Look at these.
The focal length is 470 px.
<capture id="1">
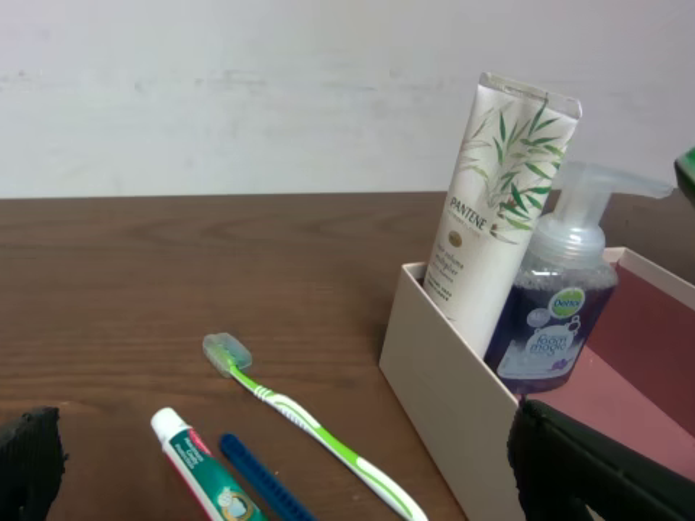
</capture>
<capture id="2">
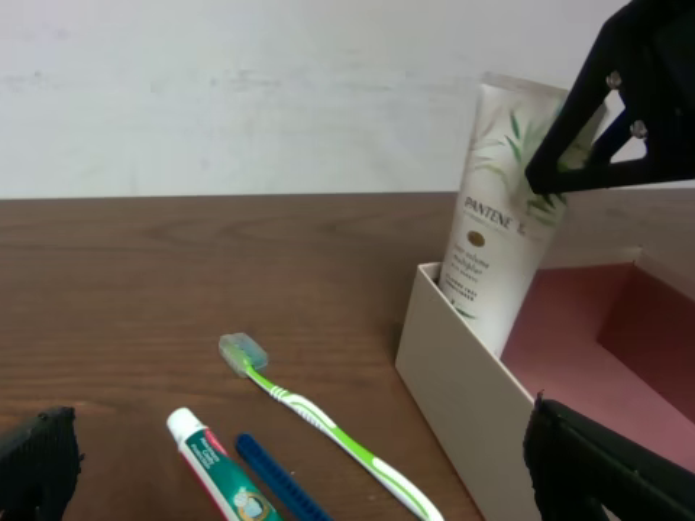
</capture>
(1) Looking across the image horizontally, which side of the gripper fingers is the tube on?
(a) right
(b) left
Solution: (a) right
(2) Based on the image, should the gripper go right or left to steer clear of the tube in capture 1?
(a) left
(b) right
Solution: (b) right
